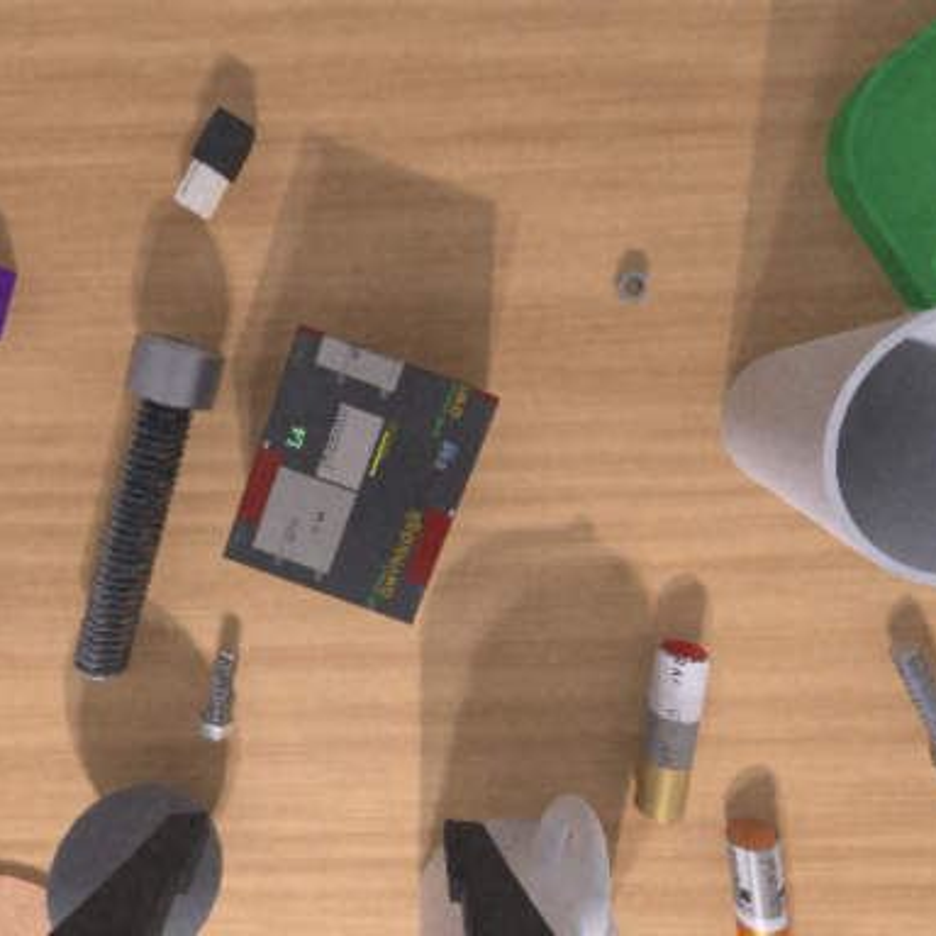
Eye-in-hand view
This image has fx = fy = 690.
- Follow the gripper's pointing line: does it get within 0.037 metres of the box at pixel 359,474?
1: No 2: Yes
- 1
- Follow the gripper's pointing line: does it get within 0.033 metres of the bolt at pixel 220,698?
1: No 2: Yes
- 1
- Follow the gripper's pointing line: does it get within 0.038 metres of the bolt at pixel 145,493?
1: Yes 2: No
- 2
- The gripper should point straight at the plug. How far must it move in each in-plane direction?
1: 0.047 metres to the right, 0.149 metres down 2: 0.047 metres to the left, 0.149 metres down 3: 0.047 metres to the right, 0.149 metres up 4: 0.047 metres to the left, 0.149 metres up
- 4
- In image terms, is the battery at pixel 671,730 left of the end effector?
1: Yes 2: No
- 2
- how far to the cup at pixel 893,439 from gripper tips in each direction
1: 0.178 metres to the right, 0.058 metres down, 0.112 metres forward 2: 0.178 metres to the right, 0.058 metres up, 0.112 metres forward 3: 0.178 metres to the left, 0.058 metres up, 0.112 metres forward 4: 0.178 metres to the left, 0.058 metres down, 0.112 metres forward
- 2
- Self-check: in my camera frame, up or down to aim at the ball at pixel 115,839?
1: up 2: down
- 2
